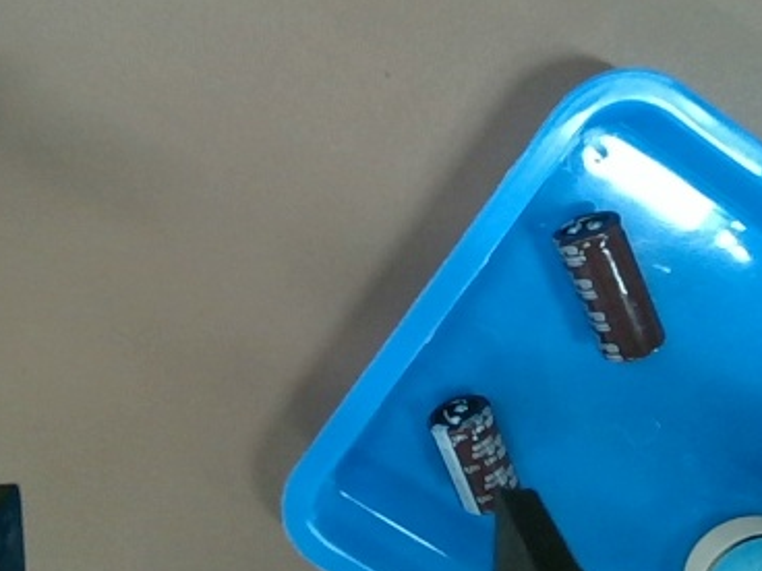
Do you know how wide the capacitor at (595, 249) is in cm? 2.7 cm.
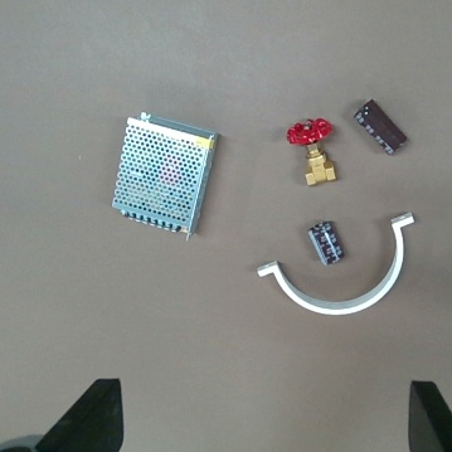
Do you know how wide the perforated metal power supply at (168, 155) is in cm? 10.3 cm.
